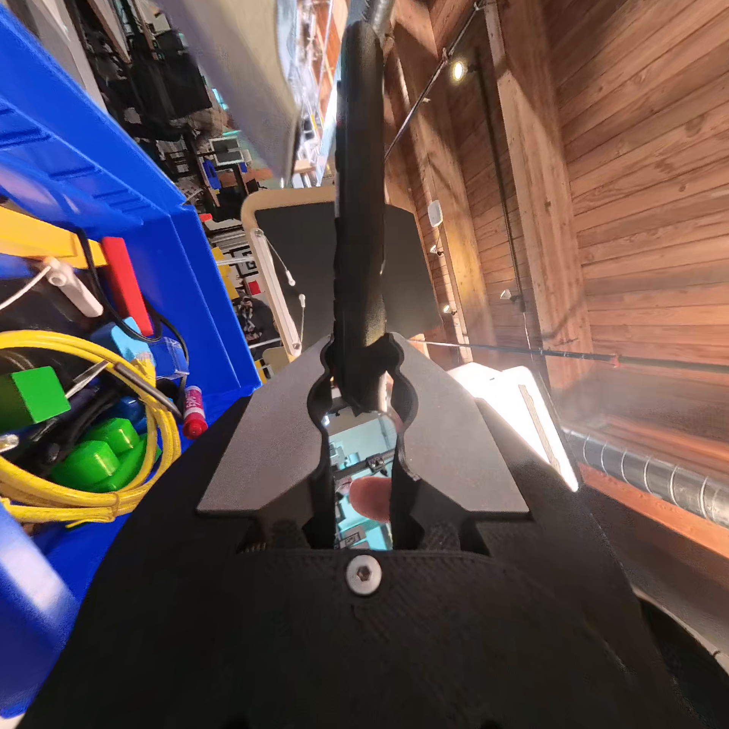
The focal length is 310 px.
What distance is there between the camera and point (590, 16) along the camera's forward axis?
193.9 cm

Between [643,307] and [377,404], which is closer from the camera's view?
[377,404]

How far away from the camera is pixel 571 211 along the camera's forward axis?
7.981ft

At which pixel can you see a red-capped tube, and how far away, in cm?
(194, 410), 27.5 cm

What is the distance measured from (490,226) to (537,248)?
1.09 meters

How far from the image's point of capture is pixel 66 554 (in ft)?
0.50

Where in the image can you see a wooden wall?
[650,197]

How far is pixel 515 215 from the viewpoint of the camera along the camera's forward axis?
2981 millimetres

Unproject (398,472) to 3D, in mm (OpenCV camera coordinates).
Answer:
(8, 26, 73)

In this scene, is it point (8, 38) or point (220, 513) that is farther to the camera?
point (8, 38)

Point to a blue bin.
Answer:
[189, 252]

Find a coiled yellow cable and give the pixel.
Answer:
[130, 493]

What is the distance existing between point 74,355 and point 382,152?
24.2cm

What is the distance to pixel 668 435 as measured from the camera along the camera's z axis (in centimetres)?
230.1

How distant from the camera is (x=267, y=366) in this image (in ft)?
6.00

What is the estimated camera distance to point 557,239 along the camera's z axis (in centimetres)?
243.3

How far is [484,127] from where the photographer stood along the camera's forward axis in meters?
2.96

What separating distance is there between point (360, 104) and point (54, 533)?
0.834 ft

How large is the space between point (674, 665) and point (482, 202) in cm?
361.0

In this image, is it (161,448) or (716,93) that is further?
(716,93)

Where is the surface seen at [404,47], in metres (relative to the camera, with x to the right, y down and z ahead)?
(0.414, -3.250, 3.134)
